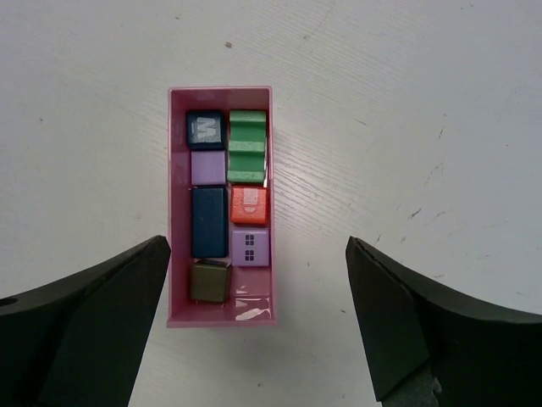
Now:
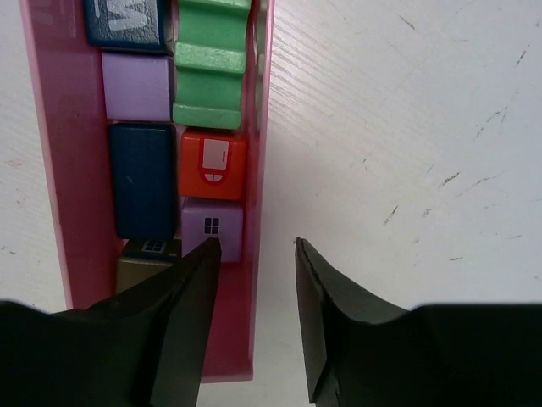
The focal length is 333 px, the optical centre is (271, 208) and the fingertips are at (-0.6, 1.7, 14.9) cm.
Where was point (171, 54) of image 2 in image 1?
[226, 149]
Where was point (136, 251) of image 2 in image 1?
[204, 262]
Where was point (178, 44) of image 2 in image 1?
[230, 141]
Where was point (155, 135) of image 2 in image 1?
[216, 191]
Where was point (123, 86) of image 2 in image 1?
[201, 167]
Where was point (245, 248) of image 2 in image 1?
[271, 255]
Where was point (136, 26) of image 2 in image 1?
[210, 135]
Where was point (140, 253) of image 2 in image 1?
[206, 263]
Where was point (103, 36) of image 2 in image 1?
[194, 141]
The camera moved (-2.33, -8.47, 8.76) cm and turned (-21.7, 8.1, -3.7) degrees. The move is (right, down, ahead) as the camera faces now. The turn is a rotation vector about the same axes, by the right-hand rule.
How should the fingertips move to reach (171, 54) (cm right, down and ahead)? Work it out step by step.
In image 1: (226, 149)
Lens distortion: small
Without the rotation = (226, 149) rotated by (21.7, -8.1, 3.7) degrees = (174, -8)
Shift in y = -8 − 54 = -62 px
Pixels from centre = -8 − 208 = -216 px
Depth = (focal length × move down − pixels from centre × move ahead) ÷ shift = (333 × (-8.47) − (-216) × 8.76) ÷ (-62) = (-2820.51 − (-1892.16)) ÷ (-62) = -928.35 ÷ (-62) = 15.0 cm
Right of the camera = (x − centre x) × depth ÷ focal length = (171 − 271) × 15.0 ÷ 333 = -4.5 cm
Down from the camera = (y − centre y) × depth ÷ focal length = (54 − 208) × 15.0 ÷ 333 = -6.9 cm
Offset = (right, down, depth) − fingertips = (-4.5, -6.9, 15.0) − (-0.6, 1.7, 14.9) = (-3.9, -8.6, 0.1) cm
Between the fingers? no
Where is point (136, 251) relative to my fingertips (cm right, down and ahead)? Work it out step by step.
In image 1: (204, 262)
Lens distortion: small
Without the rotation = (204, 262) rotated by (21.7, -8.1, 3.7) degrees = (152, 127)
Shift in y = 127 − 251 = -124 px
Pixels from centre = 127 − 208 = -81 px
Depth = (focal length × move down − pixels from centre × move ahead) ÷ shift = (333 × (-8.47) − (-81) × 8.76) ÷ (-124) = (-2820.51 − (-709.56)) ÷ (-124) = -2110.95 ÷ (-124) = 17.0 cm
Right of the camera = (x − centre x) × depth ÷ focal length = (136 − 271) × 17.0 ÷ 333 = -6.9 cm
Down from the camera = (y − centre y) × depth ÷ focal length = (251 − 208) × 17.0 ÷ 333 = 2.2 cm
Offset = (right, down, depth) − fingertips = (-6.9, 2.2, 17.0) − (-0.6, 1.7, 14.9) = (-6.3, 0.5, 2.1) cm
Between the fingers? no
